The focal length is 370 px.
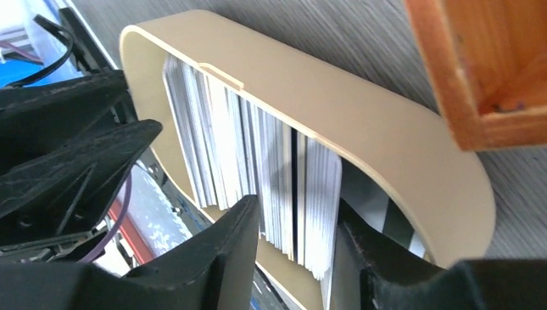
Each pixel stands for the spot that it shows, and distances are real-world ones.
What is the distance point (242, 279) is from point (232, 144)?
72mm

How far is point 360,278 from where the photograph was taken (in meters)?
0.075

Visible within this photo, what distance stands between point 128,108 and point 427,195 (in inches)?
12.68

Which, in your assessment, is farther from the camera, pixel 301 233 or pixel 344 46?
pixel 301 233

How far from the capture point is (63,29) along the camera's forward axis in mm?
370

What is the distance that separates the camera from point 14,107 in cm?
18.7

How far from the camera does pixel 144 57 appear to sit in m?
0.189

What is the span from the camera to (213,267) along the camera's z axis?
0.260 ft

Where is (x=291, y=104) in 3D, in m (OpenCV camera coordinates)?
(0.006, -0.016, 0.113)

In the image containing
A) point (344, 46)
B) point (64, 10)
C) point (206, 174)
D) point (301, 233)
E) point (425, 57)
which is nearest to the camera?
point (425, 57)

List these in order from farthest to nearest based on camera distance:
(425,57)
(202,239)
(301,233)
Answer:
(301,233) > (202,239) > (425,57)

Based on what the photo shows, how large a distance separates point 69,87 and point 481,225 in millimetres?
200

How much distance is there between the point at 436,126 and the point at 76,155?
16.3 centimetres

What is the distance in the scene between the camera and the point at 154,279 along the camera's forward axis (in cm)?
6.6

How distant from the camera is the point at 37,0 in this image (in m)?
0.455

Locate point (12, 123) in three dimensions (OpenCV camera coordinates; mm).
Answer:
(-130, -16, 191)

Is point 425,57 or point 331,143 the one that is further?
point 331,143

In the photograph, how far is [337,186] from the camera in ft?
0.405

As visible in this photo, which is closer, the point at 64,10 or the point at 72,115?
the point at 72,115

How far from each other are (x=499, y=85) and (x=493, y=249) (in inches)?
3.42

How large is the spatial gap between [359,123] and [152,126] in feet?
0.430

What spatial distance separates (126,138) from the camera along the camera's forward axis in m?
0.192

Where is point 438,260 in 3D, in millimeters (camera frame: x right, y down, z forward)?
(42, 27, 90)
